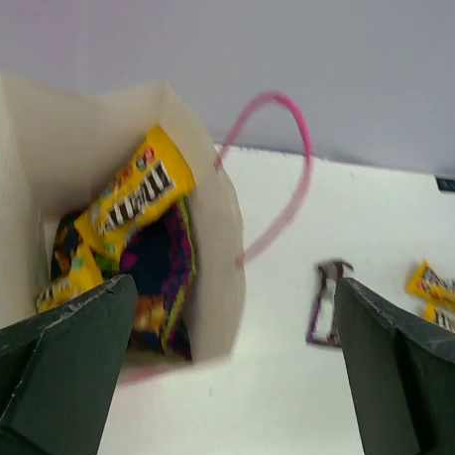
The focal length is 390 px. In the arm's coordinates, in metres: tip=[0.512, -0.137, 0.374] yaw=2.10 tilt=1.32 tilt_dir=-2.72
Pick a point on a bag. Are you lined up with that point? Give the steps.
Bag: at (59, 144)
Where the gripper would land if lowered vertically: (124, 368)
Error right in the image ~ -0.089 m
Error up in the image ~ 0.137 m
Image right, in the arm's axes = (cos(yaw), sin(yaw)) = (cos(2.10), sin(2.10)) = (-0.505, 0.863)
Image up, in the arm's axes = (-sin(yaw), cos(yaw)) = (-0.863, -0.505)
Move = error right * image right + error up * image up = -0.089 * (-0.505, 0.863) + 0.137 * (-0.863, -0.505) = (-0.073, -0.146) m
Target = tip + move = (0.512, -0.137) + (-0.073, -0.146) = (0.439, -0.283) m
Length of the move = sqrt((-0.073)**2 + (-0.146)**2) = 0.163 m
Lined up (within 0.02 m)? 0.163 >= 0.02, so no
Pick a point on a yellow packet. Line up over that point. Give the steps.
Yellow packet: at (157, 177)
Where the gripper would land if lowered vertically: (124, 368)
Error right in the image ~ -0.015 m (measured parallel to the ground, though from here the point appears right of the landing spot)
Error up in the image ~ 0.127 m
Image right, in the arm's axes = (cos(yaw), sin(yaw)) = (cos(2.10), sin(2.10)) = (-0.505, 0.863)
Image up, in the arm's axes = (-sin(yaw), cos(yaw)) = (-0.863, -0.505)
Move = error right * image right + error up * image up = -0.015 * (-0.505, 0.863) + 0.127 * (-0.863, -0.505) = (-0.102, -0.077) m
Target = tip + move = (0.512, -0.137) + (-0.102, -0.077) = (0.410, -0.214) m
Length of the move = sqrt((-0.102)**2 + (-0.077)**2) = 0.128 m
Already lined up (within 0.02 m)? 0.128 >= 0.02, so no
